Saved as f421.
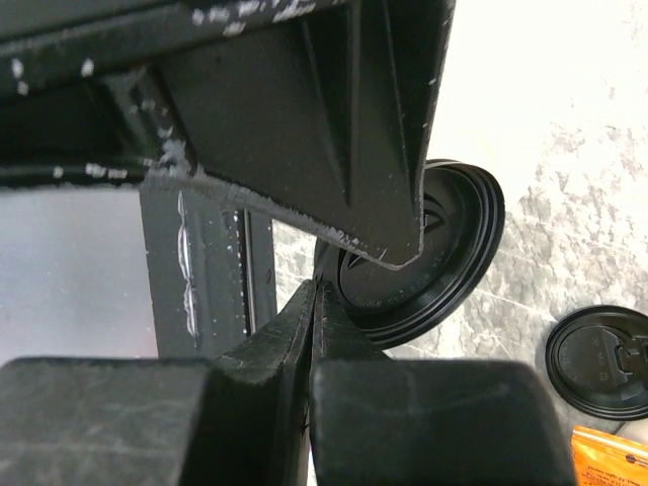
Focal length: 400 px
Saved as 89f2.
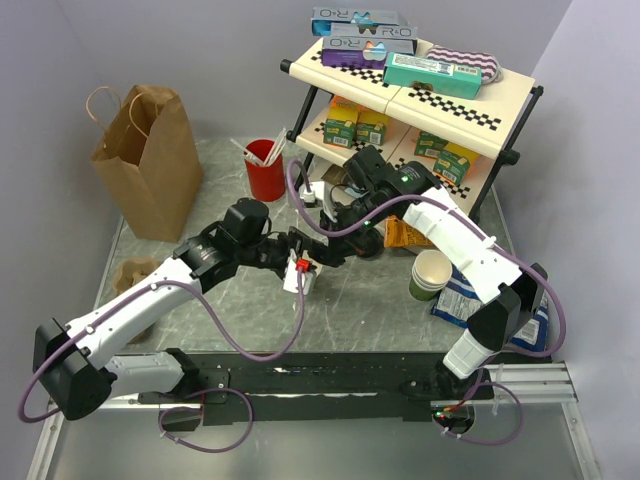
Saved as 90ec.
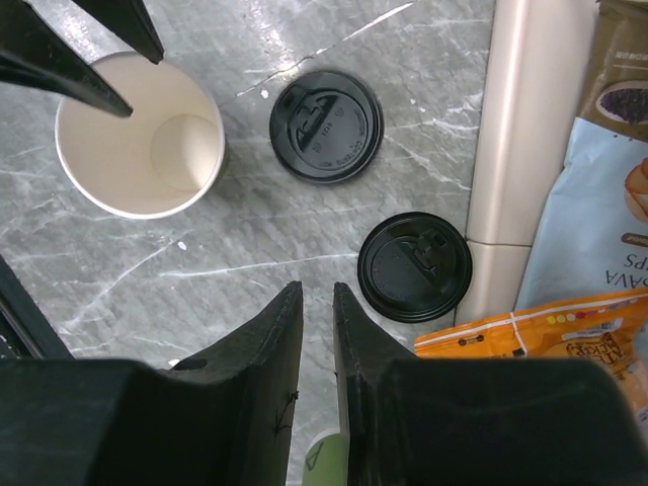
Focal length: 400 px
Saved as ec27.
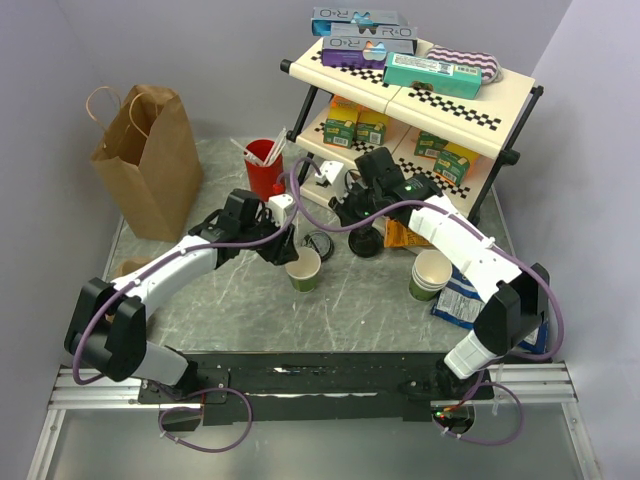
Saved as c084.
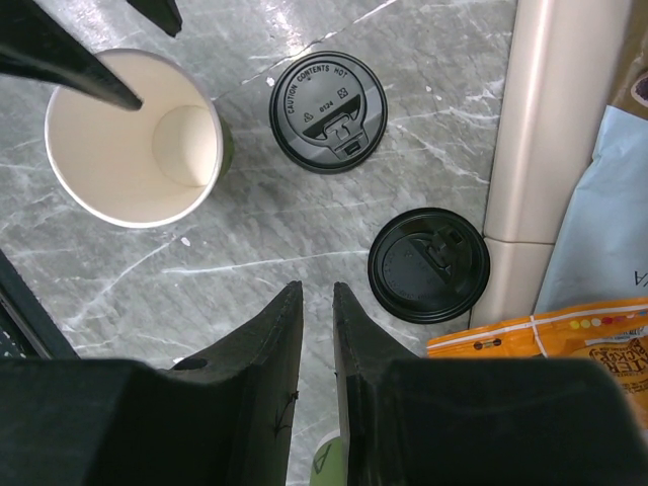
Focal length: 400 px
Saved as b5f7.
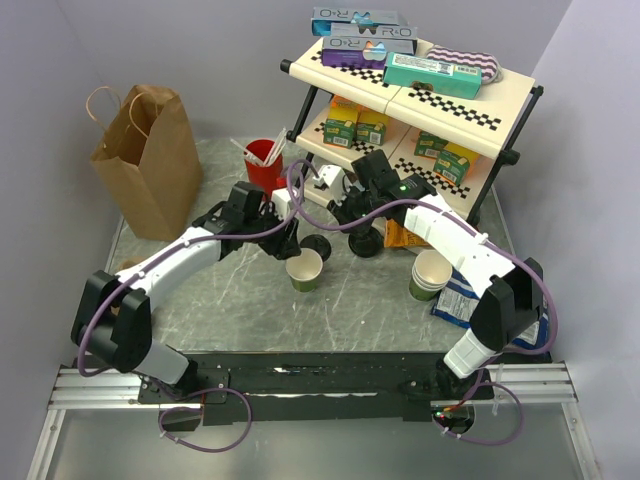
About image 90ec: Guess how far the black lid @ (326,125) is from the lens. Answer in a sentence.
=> The camera is 31.1 cm from the black lid @ (326,125).
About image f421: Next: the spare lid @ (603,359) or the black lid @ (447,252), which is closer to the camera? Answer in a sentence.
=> The black lid is nearer.
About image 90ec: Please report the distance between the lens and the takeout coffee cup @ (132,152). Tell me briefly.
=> 28.2 cm or so.
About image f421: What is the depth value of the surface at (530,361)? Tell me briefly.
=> Roughly 35.7 cm from the viewpoint.
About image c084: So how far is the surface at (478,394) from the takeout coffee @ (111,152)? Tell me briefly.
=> Looks like 26.5 cm.
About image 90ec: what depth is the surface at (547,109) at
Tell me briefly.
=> Estimated at 31.1 cm.
